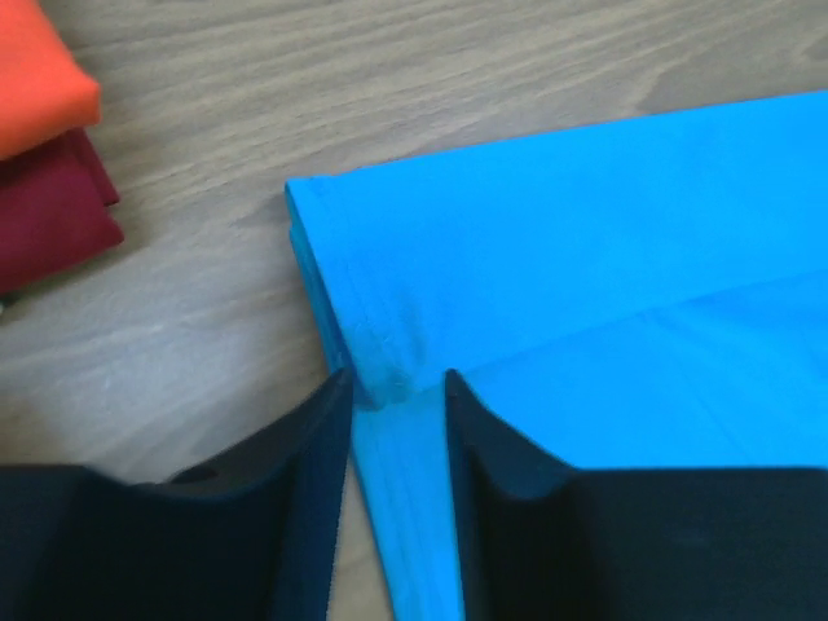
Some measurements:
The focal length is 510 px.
Must the end effector translate rightward to align with the fabric near (49, 97)? (yes/no)
No
Project the fingertip-to-turquoise cloth near (619, 278) vector onto the approach axis: how long is it?
7.9 cm
Would moving the gripper 3 cm in its pointing direction leave it still before the fabric near (49, 97)? (yes/no)
Yes
